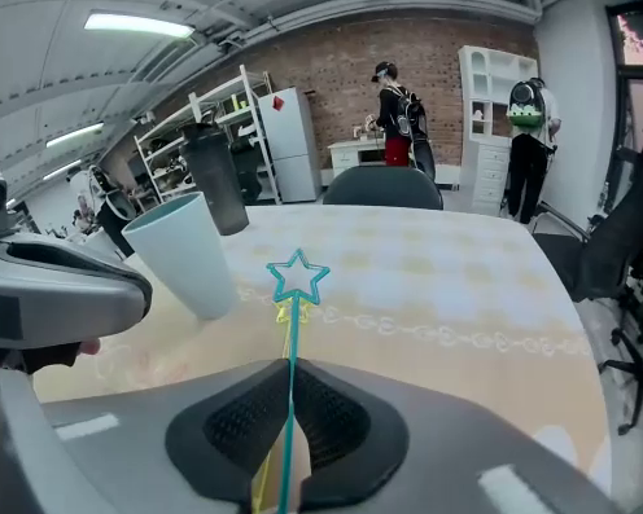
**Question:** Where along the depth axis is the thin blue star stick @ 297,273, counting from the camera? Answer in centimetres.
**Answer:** I'd say 23.5 cm.

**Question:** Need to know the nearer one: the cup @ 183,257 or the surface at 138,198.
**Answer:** The cup @ 183,257.

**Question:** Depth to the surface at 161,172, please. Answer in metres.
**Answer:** 2.977 m, roughly.

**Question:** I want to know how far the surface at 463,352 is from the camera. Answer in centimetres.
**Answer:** The depth is 13.2 cm.

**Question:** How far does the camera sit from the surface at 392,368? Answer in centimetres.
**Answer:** Maybe 13.3 cm.

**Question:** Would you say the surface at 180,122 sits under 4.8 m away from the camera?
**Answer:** yes

